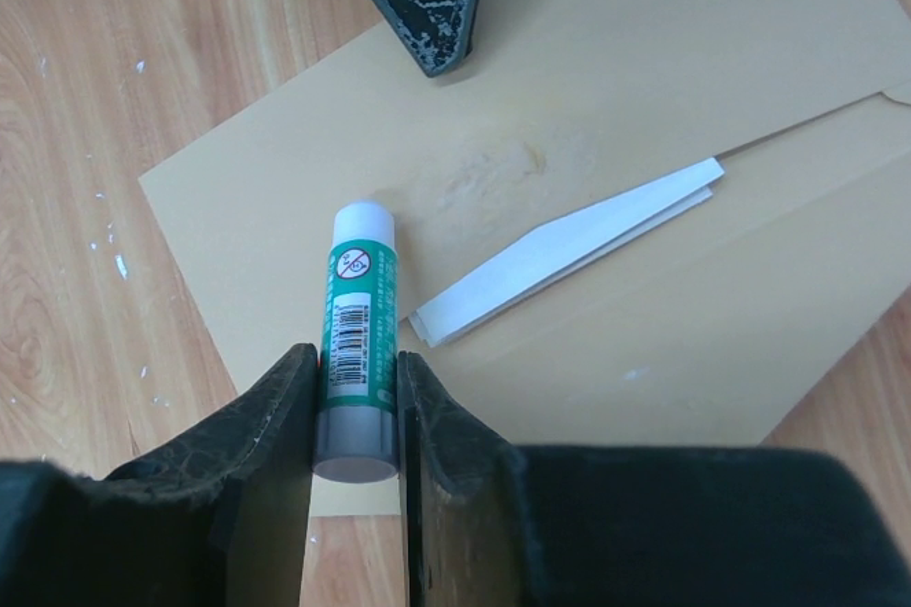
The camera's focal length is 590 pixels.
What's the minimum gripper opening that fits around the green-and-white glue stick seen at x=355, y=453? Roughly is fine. Best guess: 2 cm.
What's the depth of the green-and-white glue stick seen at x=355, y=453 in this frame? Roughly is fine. Estimated at 12 cm.
